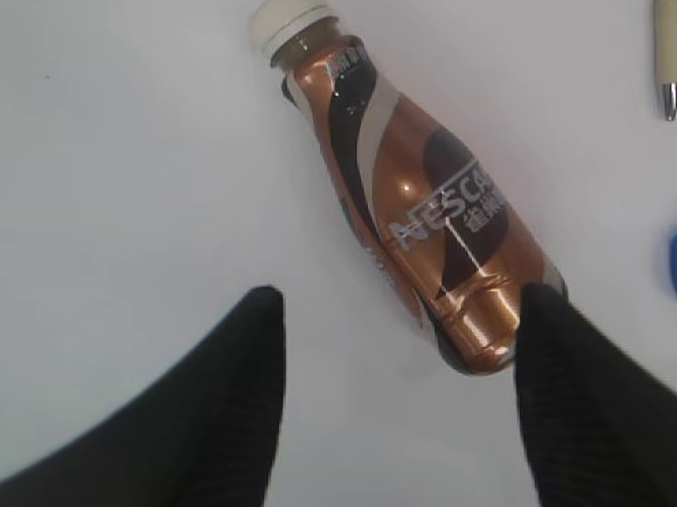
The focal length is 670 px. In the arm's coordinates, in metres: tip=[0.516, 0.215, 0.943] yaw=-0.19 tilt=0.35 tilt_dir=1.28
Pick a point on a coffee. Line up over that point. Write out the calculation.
Coffee: pixel (406, 205)
Going straight down, the gripper lands at: (383, 237)
Gap right in the picture ≈ 0.009 m
Gap up in the picture ≈ 0.012 m
Picture right, in the arm's axes = (cos(yaw), sin(yaw)) = (cos(-0.19), sin(-0.19)) = (0.982, -0.189)
Picture up, in the arm's axes = (-sin(yaw), cos(yaw)) = (0.189, 0.982)
Move = gap right · picture right + gap up · picture up = 0.009 · (0.982, -0.189) + 0.012 · (0.189, 0.982) = (0.011, 0.010) m
Goal = tip + move = (0.516, 0.215) + (0.011, 0.010) = (0.527, 0.225) m
Length of the move = √(0.011² + 0.010²) = 0.015 m
Lined up before moving (within 0.02 m)? 0.015 < 0.02, so yes
